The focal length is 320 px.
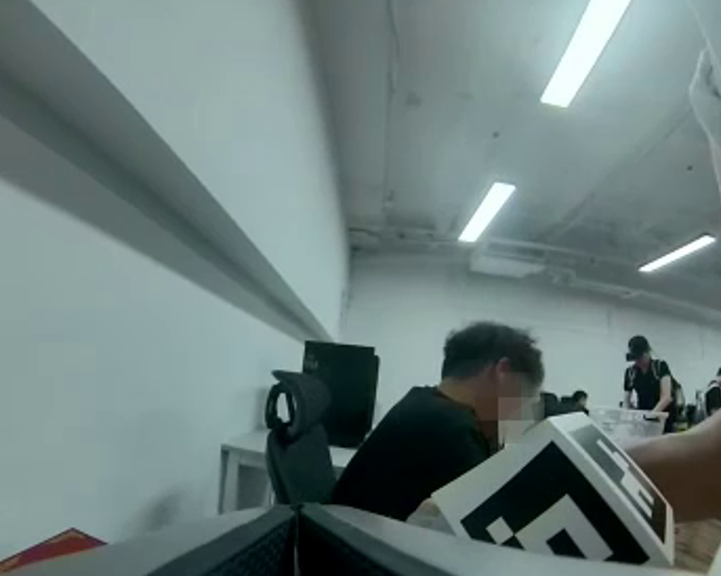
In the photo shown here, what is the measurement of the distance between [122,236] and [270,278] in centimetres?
79.1

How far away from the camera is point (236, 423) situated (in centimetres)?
121.7

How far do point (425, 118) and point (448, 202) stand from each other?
142.6 cm

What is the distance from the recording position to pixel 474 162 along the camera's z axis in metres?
3.324

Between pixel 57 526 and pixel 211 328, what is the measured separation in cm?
75.2

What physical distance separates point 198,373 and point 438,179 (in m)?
3.411

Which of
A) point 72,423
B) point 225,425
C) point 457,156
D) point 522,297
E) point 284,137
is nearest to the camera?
point 72,423

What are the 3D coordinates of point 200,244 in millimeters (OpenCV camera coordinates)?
(-498, -150, 928)

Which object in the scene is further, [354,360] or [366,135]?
[366,135]

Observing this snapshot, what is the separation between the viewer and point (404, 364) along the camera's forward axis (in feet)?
14.394

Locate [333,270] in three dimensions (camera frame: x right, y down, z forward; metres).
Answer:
(-0.260, -0.177, 3.090)

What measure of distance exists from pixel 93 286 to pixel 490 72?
2.903 metres

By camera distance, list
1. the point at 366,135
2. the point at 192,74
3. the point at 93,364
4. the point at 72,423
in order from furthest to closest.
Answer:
the point at 366,135
the point at 192,74
the point at 93,364
the point at 72,423

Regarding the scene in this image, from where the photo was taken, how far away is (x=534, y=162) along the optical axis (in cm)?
321.8

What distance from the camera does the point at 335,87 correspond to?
2.317 metres

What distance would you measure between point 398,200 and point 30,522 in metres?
4.186

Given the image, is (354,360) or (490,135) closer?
(354,360)

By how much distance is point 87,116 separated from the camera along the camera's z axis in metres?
0.400

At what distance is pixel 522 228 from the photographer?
14.719 feet

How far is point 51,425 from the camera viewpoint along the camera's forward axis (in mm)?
354

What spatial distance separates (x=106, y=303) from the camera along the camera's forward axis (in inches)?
20.55

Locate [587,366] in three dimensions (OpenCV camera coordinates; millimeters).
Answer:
(3654, 1116, 4561)

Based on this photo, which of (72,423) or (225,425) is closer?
(72,423)
